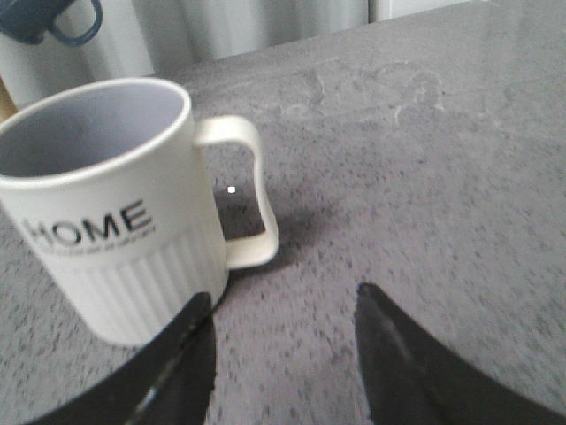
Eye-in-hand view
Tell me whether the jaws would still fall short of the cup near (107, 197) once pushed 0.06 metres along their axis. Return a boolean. False
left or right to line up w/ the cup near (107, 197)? Left.
